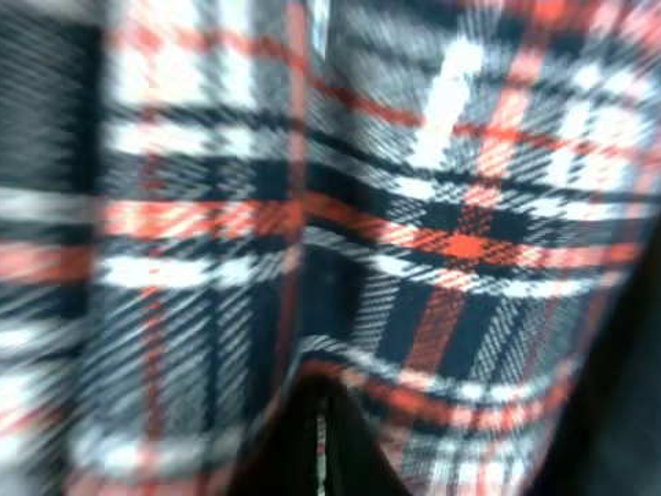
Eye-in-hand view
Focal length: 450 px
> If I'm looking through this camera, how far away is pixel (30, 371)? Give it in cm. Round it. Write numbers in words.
Nine centimetres.
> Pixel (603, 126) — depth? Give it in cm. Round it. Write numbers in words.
Eleven centimetres.
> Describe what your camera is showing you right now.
My view is filled by a close-up of soft, folded fabric with a checked pattern, and the image is rather blurry. There are dark areas around it, including at the lower right and the bottom centre, but I can't make out what they are.
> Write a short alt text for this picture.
Blurry close-up of folded plaid fabric
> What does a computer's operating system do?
It manages the computer's hardware and lets other programs run on it.
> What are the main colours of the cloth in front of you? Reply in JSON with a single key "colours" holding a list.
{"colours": ["navy", "white", "red"]}
